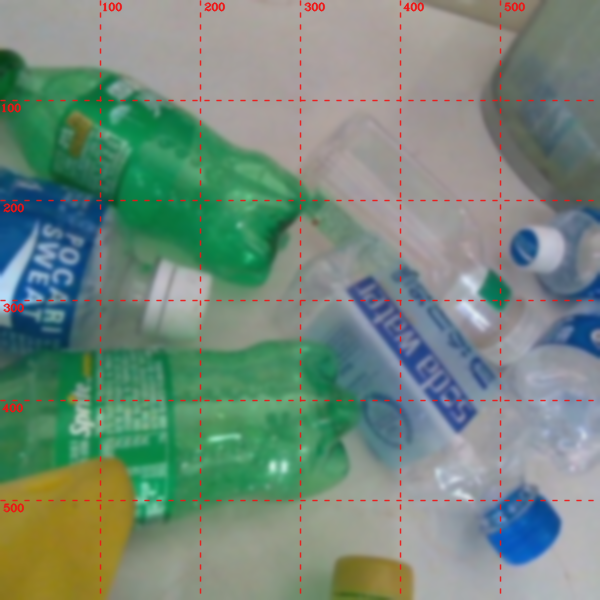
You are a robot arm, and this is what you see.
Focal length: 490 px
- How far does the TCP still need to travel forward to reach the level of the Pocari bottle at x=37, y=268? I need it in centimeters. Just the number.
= 7.5
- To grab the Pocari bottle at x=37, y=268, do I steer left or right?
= left
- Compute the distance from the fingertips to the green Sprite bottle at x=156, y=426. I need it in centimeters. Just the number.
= 8.3
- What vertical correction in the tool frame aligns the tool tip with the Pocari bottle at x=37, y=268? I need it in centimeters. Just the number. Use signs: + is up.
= 1.4
